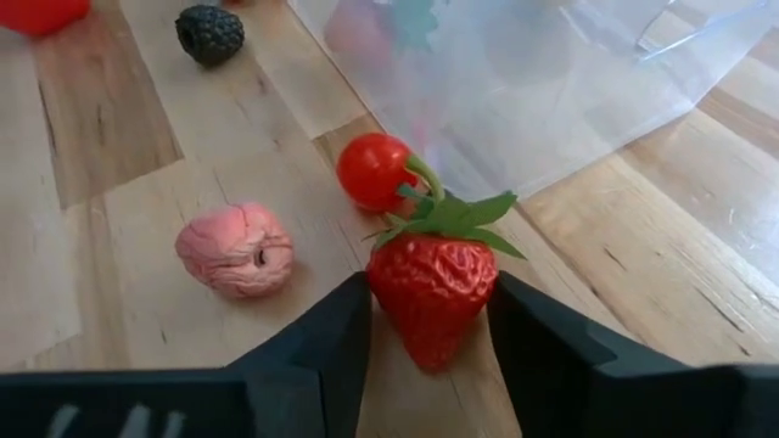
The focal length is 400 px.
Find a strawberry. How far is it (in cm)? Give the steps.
Position in the image: (431, 269)
Edges: (408, 352), (467, 202)
Size in pixels = sqrt((467 - 408)^2 + (352 - 202)^2) = 161 px
Physical size ≈ 4.0 cm
Depth = focal length * physical size / size in pixels = 400 * 4.0 / 161 = 9.9 cm
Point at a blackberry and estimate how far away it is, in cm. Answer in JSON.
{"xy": [209, 29], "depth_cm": 16.3}
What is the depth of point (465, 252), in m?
0.094
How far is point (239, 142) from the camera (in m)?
0.151
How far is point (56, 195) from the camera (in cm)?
14.0
